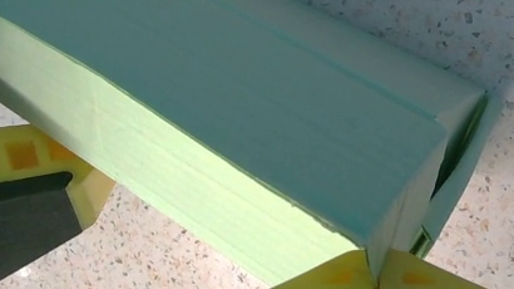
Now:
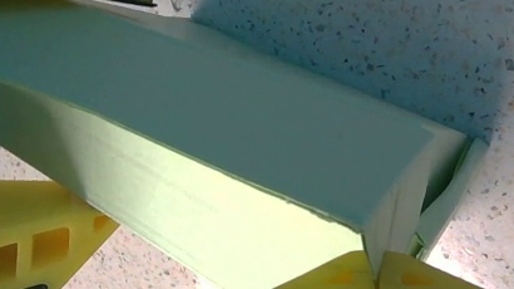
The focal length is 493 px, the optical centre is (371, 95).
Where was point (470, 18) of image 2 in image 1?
out of view
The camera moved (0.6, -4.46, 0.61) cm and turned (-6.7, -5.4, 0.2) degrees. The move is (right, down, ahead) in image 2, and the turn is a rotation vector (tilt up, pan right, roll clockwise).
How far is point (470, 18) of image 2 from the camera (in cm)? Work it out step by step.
Same point in image 1: out of view, so can't triangulate
Estimated depth: about 19.3 cm
